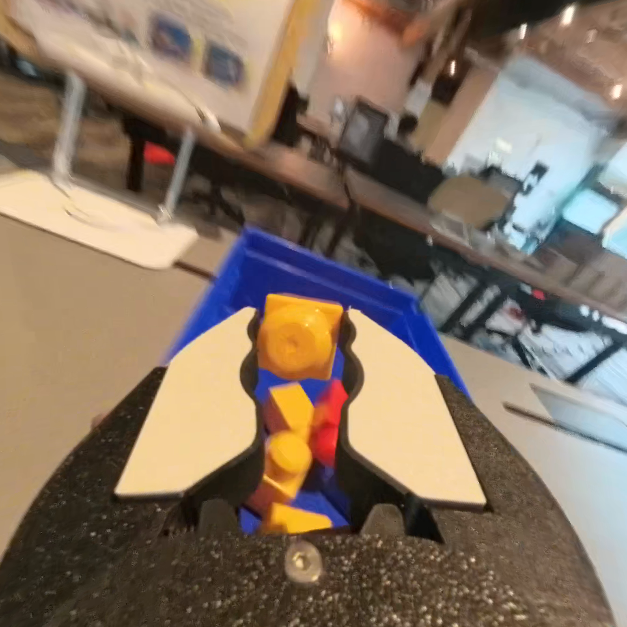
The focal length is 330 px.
Check which of point (80, 468) and point (367, 133) is farther from the camera.

Point (367, 133).

checking depth order, point (444, 597) or point (408, 117) nearer the camera?

Point (444, 597).

camera to point (521, 411) distance pls
I need it in mm.

551 mm.

Which is nearest the camera out of point (317, 466) and point (20, 89)?

Point (317, 466).

